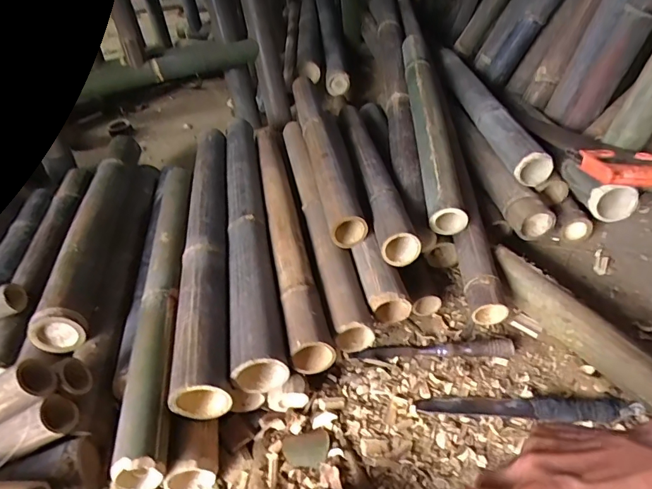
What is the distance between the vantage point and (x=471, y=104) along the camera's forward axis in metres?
1.007

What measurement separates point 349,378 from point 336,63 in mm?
1095

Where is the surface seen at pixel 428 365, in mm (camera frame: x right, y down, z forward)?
(152, 180, 648)

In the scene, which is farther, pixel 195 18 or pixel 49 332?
pixel 195 18

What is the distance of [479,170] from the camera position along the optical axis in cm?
86.5

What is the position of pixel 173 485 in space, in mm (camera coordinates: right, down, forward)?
(-188, 298, 537)

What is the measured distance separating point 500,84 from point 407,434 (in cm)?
100.3

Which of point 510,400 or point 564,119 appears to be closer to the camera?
point 510,400

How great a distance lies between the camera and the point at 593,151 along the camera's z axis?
0.700 meters

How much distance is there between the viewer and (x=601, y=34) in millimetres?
918

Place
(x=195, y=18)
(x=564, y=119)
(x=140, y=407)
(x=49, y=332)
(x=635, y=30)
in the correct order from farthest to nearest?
(x=195, y=18), (x=564, y=119), (x=635, y=30), (x=49, y=332), (x=140, y=407)

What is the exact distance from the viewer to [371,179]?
79.7cm

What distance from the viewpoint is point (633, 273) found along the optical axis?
29.09 inches

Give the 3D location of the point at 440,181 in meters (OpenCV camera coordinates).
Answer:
(0.192, -0.105, 0.730)

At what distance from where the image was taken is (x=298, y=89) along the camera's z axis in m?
1.133

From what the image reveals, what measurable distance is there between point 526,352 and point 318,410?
0.320 m

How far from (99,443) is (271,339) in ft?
0.909

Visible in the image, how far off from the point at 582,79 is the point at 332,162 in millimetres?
626

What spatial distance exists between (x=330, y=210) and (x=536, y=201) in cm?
35.2

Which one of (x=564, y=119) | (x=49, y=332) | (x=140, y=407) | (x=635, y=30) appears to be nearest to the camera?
(x=140, y=407)

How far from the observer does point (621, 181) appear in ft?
2.129

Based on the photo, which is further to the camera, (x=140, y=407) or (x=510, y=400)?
(x=510, y=400)

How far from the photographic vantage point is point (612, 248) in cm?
78.6
